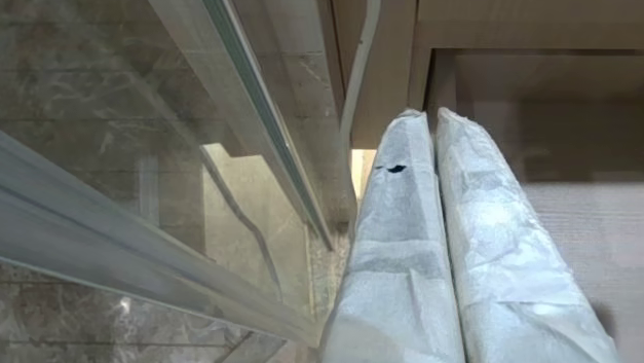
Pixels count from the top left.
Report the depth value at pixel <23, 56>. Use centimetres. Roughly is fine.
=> 93 centimetres
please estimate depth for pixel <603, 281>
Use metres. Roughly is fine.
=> 0.64 metres
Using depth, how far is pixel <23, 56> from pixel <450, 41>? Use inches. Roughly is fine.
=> 26 inches
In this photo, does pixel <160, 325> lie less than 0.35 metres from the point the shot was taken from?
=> no
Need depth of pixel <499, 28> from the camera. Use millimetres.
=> 488 millimetres
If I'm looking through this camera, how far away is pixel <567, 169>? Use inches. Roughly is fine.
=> 26 inches
